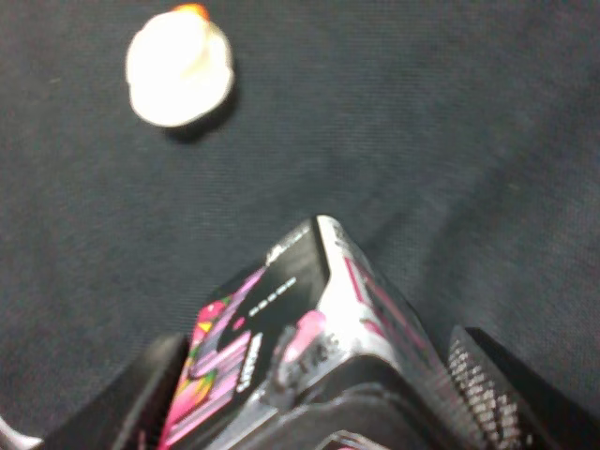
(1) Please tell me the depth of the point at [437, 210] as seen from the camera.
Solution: It's 27.9 centimetres away.
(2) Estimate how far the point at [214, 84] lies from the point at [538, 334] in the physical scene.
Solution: Roughly 19.8 centimetres in a straight line.
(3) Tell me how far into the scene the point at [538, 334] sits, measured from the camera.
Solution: It's roughly 28.4 centimetres from the lens.
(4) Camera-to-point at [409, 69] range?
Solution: The point at [409, 69] sits about 26.8 centimetres away.
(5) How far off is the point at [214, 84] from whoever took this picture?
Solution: I'd estimate 26.4 centimetres.
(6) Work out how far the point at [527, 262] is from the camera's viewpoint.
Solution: It's 27.8 centimetres away.
